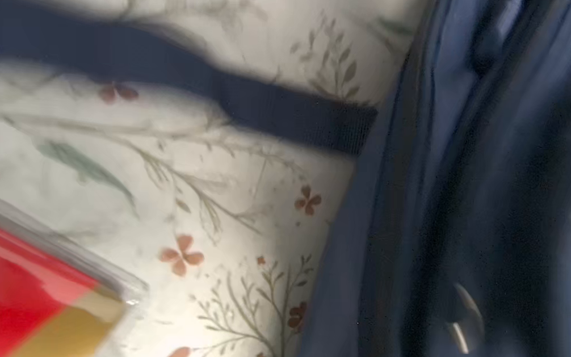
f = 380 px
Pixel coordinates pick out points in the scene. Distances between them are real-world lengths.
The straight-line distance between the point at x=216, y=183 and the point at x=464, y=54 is 11.2 cm.
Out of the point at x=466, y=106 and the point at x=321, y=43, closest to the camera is the point at x=466, y=106.
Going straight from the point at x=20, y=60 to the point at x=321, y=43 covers 10.5 cm.
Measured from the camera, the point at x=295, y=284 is 17.6 cm away.
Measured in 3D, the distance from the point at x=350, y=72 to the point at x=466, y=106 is 6.2 cm.
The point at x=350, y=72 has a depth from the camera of 18.5 cm.
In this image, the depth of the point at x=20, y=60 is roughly 14.4 cm.
